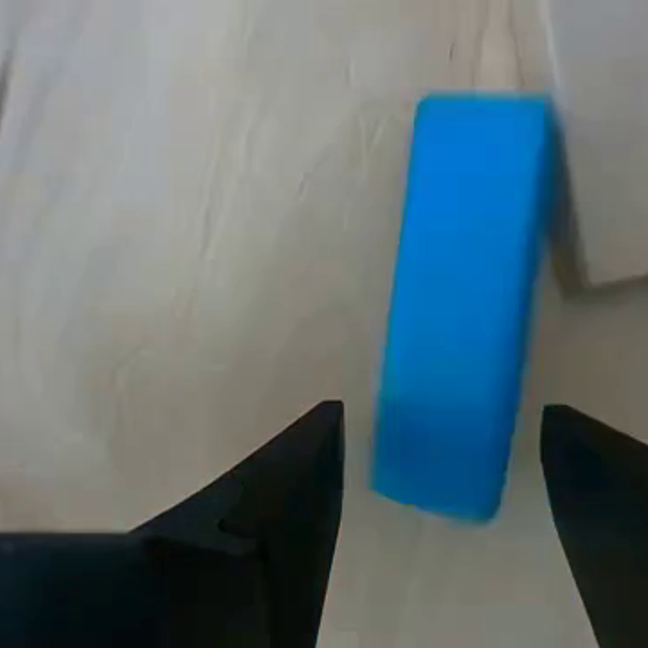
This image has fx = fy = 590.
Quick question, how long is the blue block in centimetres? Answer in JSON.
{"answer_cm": 7.1}

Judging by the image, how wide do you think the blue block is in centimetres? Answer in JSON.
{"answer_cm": 2.3}

